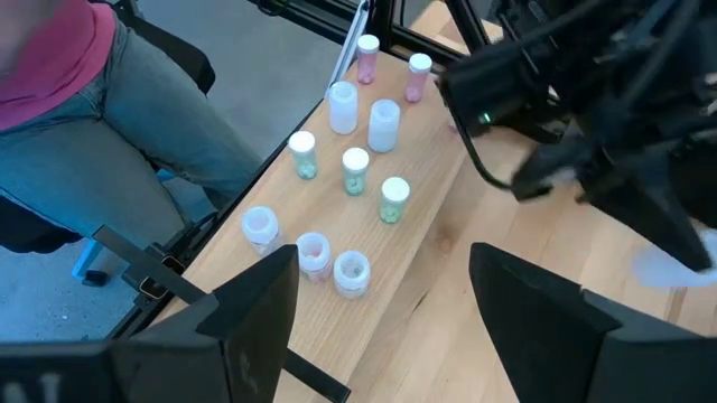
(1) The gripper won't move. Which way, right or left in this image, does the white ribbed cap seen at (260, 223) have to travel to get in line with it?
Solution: right
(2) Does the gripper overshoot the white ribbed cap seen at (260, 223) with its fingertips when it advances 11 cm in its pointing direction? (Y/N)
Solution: N.
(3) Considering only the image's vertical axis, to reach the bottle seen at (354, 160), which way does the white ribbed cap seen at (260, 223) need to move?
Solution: up
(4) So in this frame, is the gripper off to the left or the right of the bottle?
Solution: right
